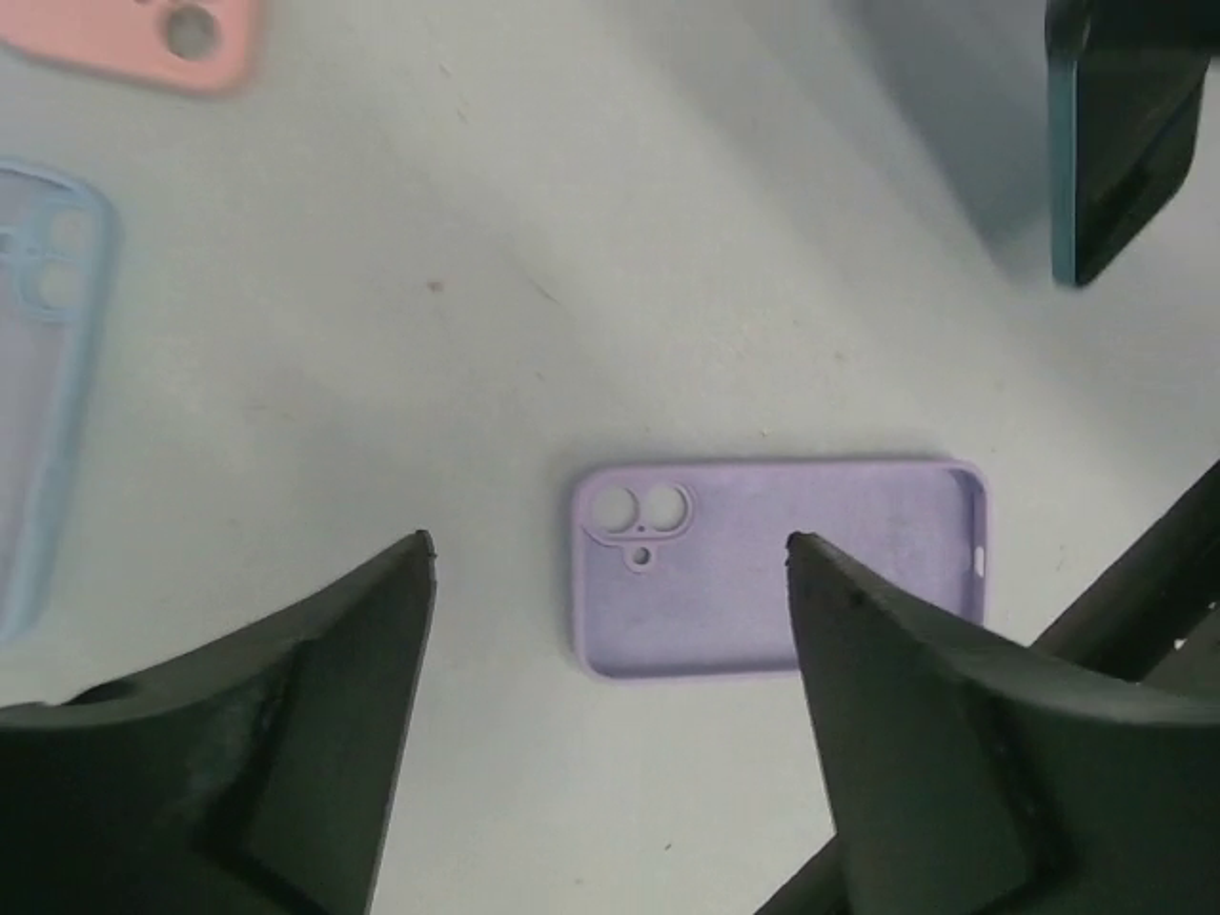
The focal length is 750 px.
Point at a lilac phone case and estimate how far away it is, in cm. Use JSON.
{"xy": [683, 601], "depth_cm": 26.3}
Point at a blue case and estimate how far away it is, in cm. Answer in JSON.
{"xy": [58, 223], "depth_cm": 23.1}
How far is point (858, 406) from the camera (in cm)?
26.8
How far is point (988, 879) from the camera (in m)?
0.073
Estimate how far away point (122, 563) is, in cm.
23.9
